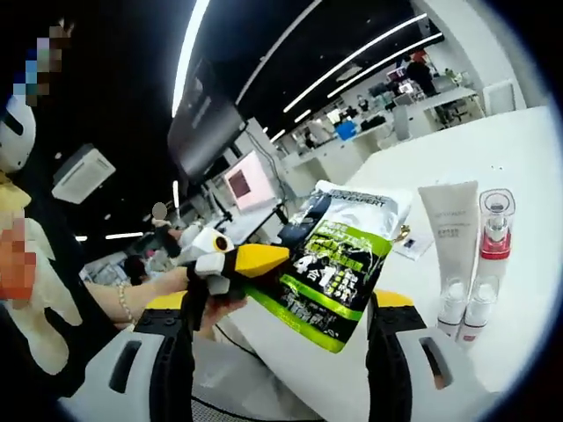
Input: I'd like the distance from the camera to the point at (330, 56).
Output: That's 299.1 centimeters.
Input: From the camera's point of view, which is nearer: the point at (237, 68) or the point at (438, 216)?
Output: The point at (438, 216) is closer.
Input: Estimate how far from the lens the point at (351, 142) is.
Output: Somewhere near 235.8 centimeters.
